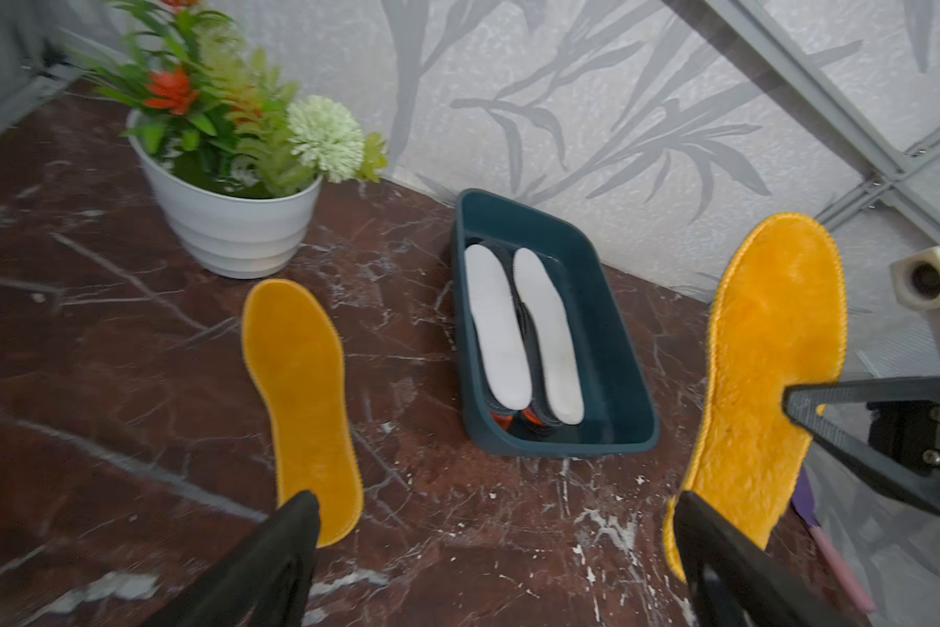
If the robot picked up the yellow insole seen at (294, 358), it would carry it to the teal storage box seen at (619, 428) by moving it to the right in the frame.
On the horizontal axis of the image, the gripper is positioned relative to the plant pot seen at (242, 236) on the right.
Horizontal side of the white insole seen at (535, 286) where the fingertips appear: left
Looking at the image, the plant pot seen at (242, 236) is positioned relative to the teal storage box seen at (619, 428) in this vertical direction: up.
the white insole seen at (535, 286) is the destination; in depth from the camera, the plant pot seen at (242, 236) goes farther
